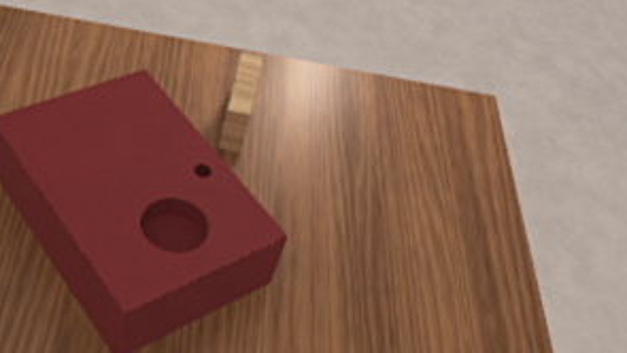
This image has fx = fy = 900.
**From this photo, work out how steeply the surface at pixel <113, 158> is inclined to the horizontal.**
0 degrees

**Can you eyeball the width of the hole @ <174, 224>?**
4 centimetres

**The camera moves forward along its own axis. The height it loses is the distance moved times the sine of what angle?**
45 degrees

